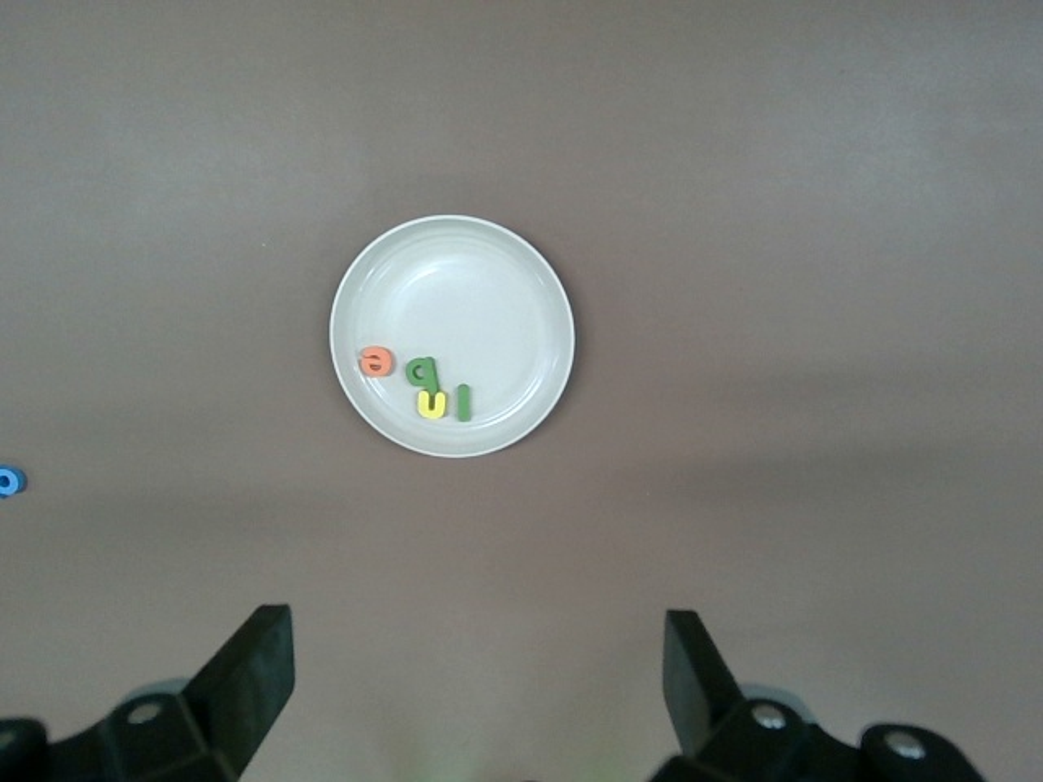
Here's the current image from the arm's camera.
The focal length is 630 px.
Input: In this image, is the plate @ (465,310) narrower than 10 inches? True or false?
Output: true
